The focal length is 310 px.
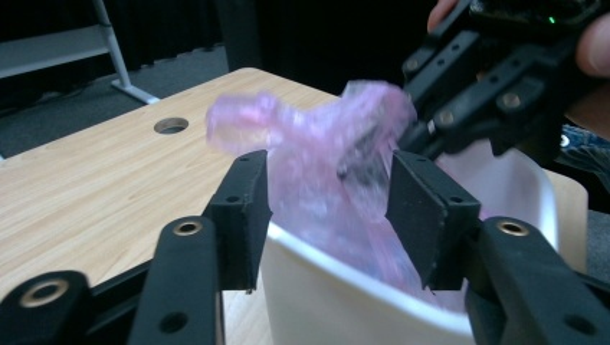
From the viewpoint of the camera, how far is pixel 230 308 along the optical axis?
25.4 cm

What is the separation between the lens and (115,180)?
369mm

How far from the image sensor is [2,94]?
1.75m

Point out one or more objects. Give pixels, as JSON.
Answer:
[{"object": "bag", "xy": [317, 144]}]

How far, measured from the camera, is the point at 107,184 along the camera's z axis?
36.3 cm

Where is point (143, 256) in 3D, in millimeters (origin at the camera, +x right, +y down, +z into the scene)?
(-150, 78, 288)

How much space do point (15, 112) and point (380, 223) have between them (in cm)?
237.6

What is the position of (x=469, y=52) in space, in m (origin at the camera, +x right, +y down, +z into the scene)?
(0.080, -0.059, 0.151)

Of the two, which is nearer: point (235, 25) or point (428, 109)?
point (428, 109)

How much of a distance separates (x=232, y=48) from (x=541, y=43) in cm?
161.3

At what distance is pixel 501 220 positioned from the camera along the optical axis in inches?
2.89

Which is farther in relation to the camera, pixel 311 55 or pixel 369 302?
pixel 311 55

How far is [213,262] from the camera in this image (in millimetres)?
62

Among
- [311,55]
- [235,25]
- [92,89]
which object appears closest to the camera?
[311,55]

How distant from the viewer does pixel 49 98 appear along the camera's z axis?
6.275 ft

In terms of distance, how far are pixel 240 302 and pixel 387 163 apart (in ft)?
0.61

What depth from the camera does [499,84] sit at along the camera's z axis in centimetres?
12.7

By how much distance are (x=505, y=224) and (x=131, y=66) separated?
2.65m
